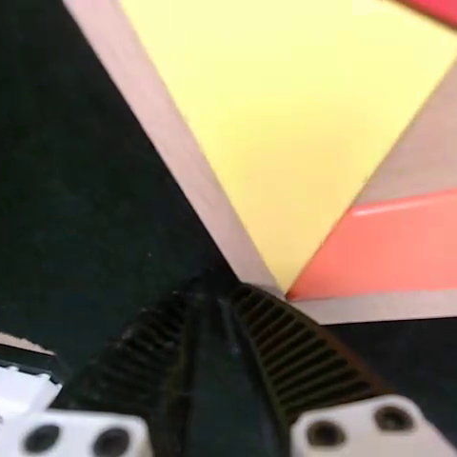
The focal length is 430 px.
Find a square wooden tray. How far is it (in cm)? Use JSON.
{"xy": [156, 124], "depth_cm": 9.3}
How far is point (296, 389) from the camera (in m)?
0.085
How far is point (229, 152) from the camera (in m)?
0.094
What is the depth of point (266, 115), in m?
0.086
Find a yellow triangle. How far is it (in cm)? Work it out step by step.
Pixel: (280, 105)
Edge pixels: (200, 146), (428, 19)
Span in the image = √((428 - 200)² + (146 - 19)²) = 261 px
Physical span ≈ 4.9 cm
Distance = focal length · physical span / span in the image = 430 · 4.9 / 261 = 8.1 cm
